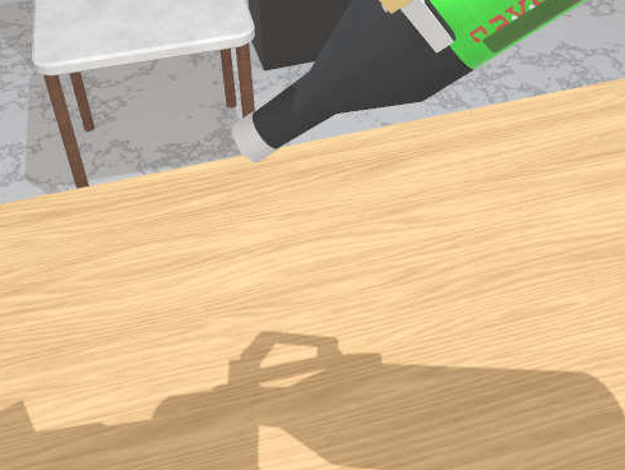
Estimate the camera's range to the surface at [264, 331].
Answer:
74.5 cm
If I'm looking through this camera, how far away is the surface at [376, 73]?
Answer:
47.1 cm
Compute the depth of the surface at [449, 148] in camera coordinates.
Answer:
91.5 cm
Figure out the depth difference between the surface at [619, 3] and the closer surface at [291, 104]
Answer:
197.9 cm
